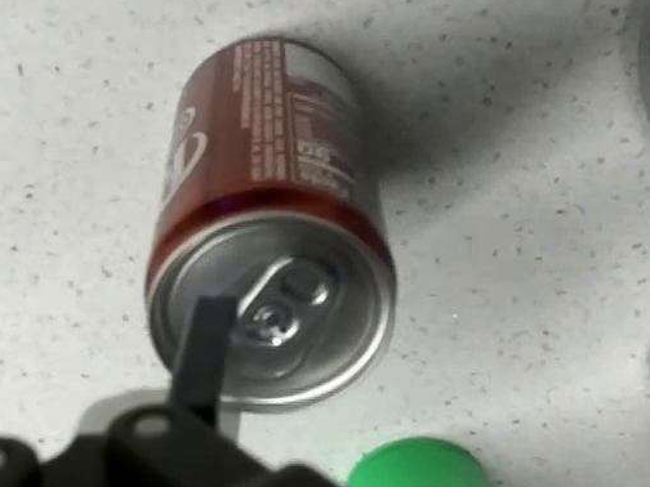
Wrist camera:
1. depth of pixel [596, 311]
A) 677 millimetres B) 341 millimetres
B
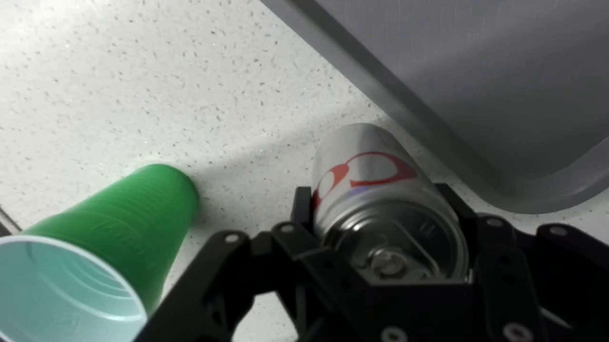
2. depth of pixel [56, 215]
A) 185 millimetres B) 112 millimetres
A
